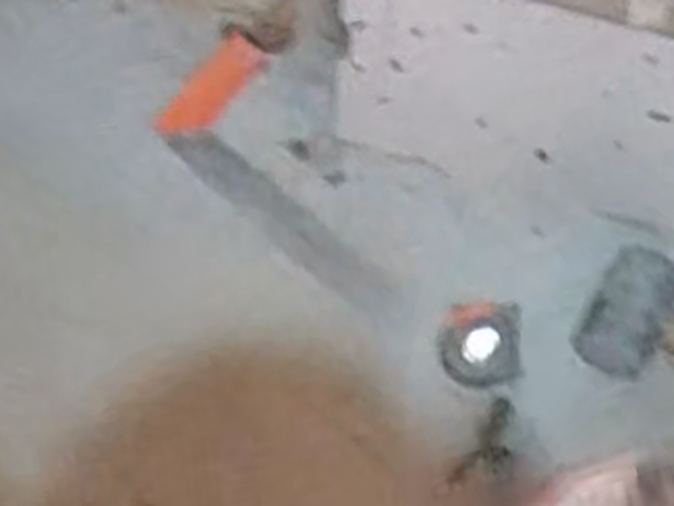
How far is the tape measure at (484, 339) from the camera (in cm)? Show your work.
Edge pixels: (480, 301), (480, 388)
Physical size ≈ 7.4 cm
Apparent size = 388 - 301 = 87 px
Focal length ≈ 1270 px
Distance from the camera = focal length * physical size / apparent size = 1270 * 7.4 / 87 = 108.0 cm
